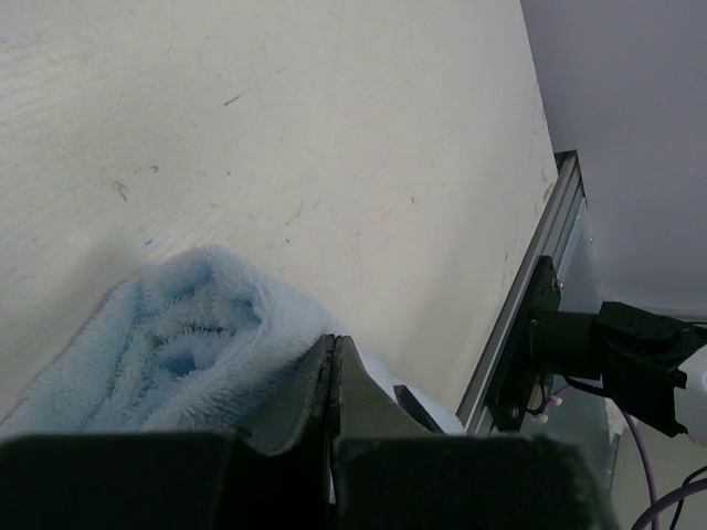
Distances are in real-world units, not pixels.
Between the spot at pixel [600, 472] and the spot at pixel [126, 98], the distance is 33 inches.
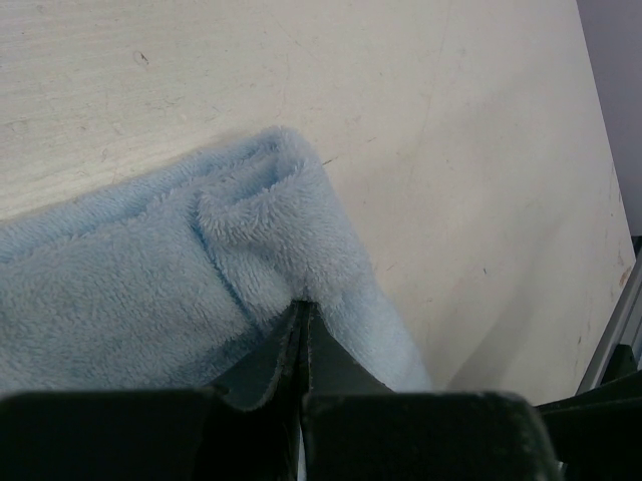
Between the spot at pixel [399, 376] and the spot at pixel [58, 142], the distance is 6 inches.
